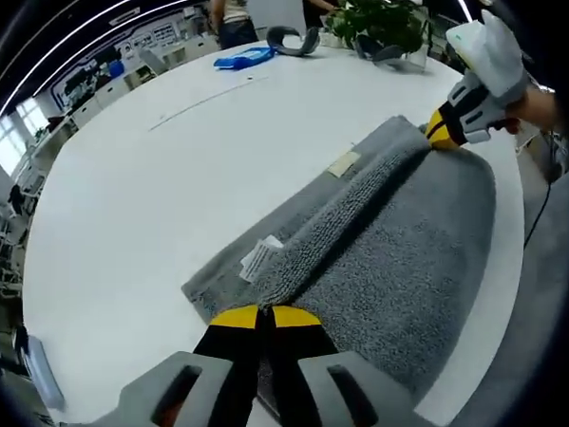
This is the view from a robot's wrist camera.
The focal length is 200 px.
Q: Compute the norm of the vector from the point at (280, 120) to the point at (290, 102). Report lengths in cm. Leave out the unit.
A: 6.3
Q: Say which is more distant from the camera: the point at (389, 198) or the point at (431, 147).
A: point at (431, 147)
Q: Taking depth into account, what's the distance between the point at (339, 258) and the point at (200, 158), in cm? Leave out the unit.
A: 18.8
